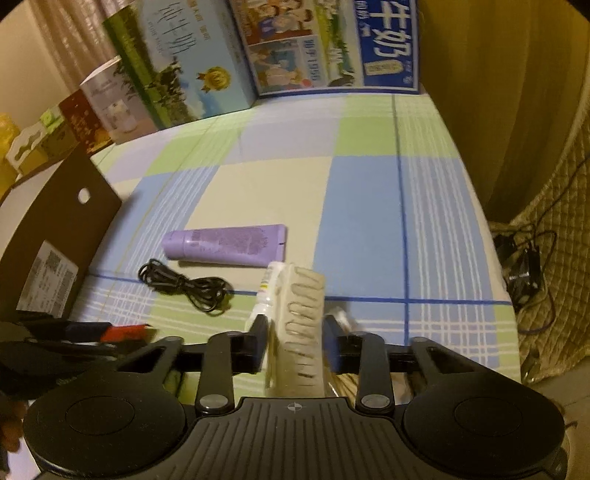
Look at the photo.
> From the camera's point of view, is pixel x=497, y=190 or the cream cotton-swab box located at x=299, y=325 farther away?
pixel x=497, y=190
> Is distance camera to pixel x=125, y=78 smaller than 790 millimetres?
yes
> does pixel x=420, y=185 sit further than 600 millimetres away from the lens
no
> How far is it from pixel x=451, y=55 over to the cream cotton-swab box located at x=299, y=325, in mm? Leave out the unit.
548
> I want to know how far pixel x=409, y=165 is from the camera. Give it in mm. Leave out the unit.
268
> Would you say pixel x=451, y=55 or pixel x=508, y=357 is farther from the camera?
pixel x=451, y=55
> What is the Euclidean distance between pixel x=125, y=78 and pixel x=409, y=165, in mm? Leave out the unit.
496
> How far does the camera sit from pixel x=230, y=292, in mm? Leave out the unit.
225
